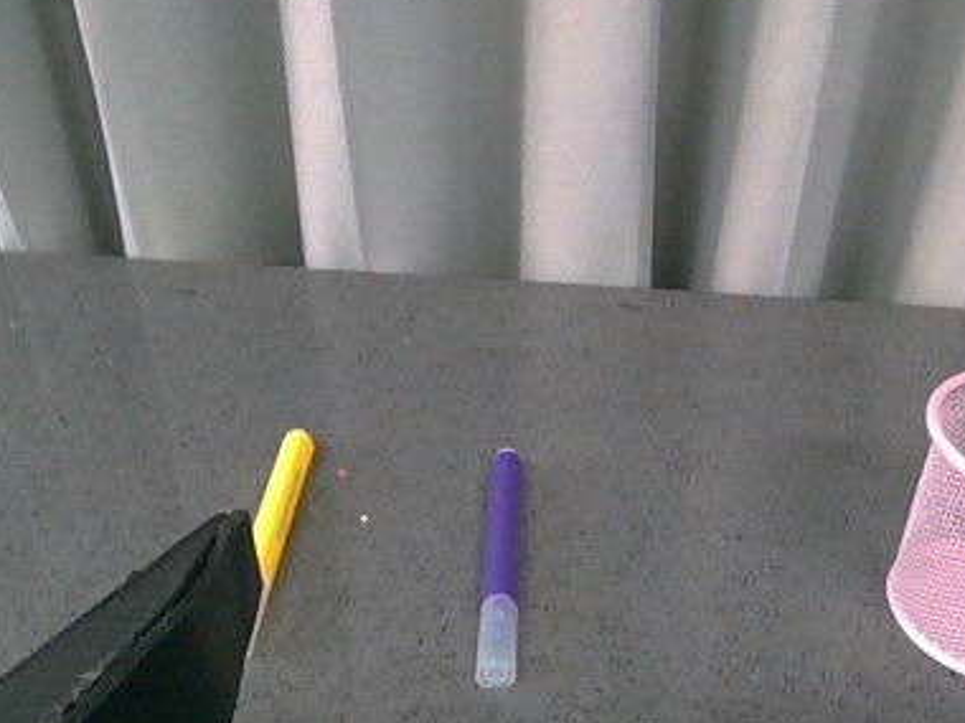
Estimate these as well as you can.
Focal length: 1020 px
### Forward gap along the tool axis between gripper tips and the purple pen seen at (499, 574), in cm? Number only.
24.5

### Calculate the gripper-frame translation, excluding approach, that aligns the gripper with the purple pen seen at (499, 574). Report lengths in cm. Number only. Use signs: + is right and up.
(-3.4, -23.0)

